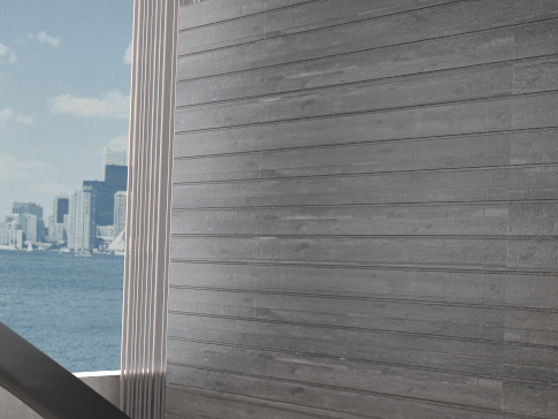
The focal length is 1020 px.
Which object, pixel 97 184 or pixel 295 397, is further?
pixel 97 184

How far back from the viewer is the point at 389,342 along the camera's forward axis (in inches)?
157

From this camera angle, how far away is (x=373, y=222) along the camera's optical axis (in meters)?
4.10

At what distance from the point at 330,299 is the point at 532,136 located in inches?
44.9

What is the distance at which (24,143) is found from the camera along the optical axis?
33.4 m

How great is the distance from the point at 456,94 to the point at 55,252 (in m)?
30.7

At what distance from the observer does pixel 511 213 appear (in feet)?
11.9

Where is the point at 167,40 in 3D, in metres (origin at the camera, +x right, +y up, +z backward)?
(-0.61, 0.92, -5.66)

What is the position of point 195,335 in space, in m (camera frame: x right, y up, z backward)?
(-0.40, -0.61, -4.89)

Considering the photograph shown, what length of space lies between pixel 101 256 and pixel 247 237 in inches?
1170

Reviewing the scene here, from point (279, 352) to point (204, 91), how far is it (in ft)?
4.40

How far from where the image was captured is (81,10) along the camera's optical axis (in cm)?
3401

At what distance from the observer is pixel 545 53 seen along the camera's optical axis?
356 centimetres

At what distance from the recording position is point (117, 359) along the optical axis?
3375cm

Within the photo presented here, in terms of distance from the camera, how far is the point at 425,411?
3.84 m

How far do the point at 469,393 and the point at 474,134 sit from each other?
95 centimetres

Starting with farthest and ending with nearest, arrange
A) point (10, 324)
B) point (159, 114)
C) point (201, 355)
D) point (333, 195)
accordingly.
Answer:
1. point (10, 324)
2. point (159, 114)
3. point (201, 355)
4. point (333, 195)

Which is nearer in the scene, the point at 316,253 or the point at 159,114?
the point at 316,253

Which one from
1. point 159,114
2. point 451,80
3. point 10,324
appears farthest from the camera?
point 10,324

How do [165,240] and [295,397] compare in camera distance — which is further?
[165,240]

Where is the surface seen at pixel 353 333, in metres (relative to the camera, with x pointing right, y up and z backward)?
(0.31, -0.50, -4.14)

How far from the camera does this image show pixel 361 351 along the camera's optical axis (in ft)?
13.4

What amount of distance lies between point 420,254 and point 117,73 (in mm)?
31177
